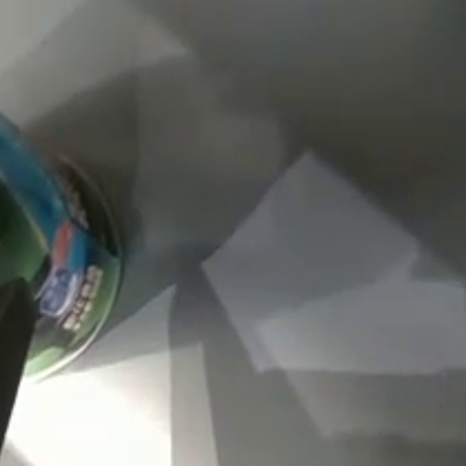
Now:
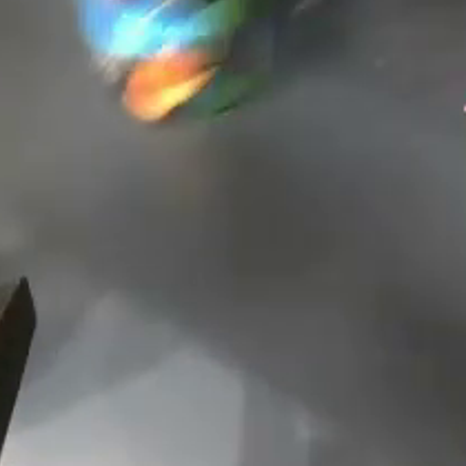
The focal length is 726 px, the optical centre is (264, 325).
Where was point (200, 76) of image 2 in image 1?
out of view
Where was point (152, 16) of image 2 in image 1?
out of view
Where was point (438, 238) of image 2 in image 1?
out of view
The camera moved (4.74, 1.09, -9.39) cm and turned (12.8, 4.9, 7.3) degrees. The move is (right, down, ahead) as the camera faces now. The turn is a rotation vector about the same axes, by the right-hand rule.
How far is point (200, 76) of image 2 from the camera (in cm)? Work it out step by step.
Same point in image 1: out of view, so can't triangulate
Estimated depth ~ 30.6 cm
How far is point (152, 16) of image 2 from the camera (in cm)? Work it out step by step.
Same point in image 1: out of view, so can't triangulate
Estimated depth ~ 26.5 cm
